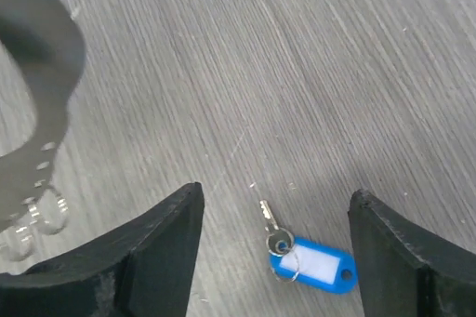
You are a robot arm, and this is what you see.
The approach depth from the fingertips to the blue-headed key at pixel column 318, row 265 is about 0.3 in.
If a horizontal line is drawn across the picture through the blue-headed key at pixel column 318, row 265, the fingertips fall above it.
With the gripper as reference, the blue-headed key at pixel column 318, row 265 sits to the right.
